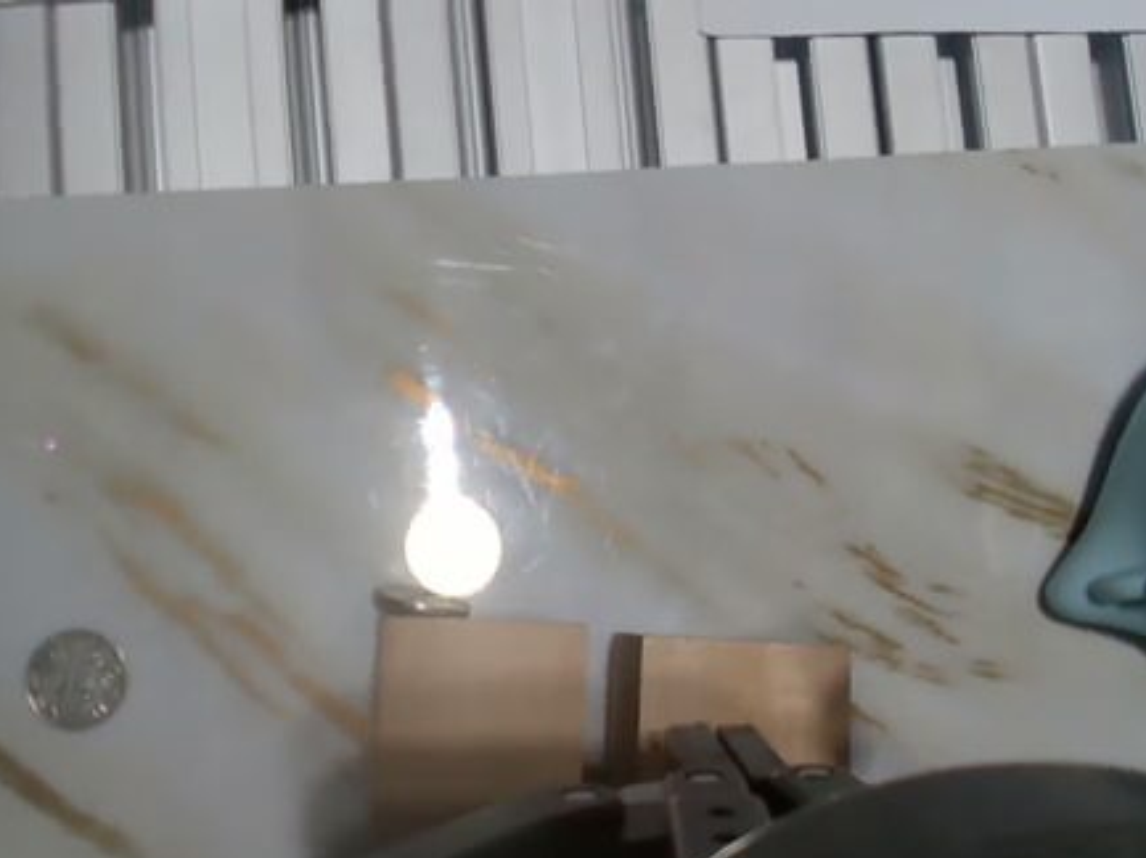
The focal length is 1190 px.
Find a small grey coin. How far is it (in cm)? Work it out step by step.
Position in the image: (75, 673)
Endpoints: (27, 680), (125, 680)
Apparent size = 125 − 27 = 98 px
Actual size ≈ 2.4 cm
Depth = focal length × actual size / apparent size = 1190 × 2.4 / 98 = 29.1 cm
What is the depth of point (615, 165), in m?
0.331
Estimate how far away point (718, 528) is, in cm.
32.1
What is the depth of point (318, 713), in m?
0.308
